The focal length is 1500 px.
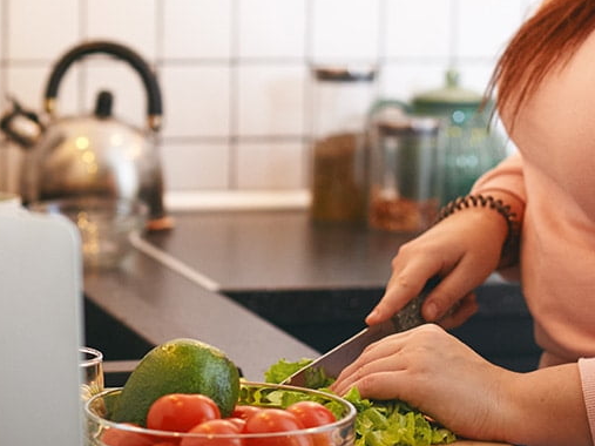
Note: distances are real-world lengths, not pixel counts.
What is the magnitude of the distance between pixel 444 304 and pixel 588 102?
0.73 ft

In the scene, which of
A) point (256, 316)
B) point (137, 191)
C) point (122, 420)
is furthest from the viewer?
point (137, 191)

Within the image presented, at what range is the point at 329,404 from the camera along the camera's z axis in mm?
923

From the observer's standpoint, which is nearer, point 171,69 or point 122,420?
point 122,420

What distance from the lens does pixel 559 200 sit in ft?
4.02

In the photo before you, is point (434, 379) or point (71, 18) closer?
point (434, 379)

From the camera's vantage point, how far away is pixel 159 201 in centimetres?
238

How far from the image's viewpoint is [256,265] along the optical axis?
210 centimetres

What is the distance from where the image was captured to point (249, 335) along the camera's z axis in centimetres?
153

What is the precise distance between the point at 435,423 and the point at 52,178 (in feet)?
4.44

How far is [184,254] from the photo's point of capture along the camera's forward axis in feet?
7.17

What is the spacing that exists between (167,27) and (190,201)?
0.30 m

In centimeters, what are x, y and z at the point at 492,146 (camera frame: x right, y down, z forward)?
(32, -13, 245)

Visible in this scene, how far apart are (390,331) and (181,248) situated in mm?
1059

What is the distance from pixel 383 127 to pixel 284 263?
16.2 inches

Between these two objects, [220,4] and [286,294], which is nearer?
[286,294]

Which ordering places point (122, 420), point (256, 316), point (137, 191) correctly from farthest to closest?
1. point (137, 191)
2. point (256, 316)
3. point (122, 420)

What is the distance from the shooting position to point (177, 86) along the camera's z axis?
2552mm

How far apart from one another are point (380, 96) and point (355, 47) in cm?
10

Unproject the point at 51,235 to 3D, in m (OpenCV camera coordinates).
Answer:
(-0.10, 0.01, 0.64)

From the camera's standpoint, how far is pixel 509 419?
38.9 inches

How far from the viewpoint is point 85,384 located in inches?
38.6

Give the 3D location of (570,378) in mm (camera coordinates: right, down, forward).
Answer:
(183, 104, 1006)
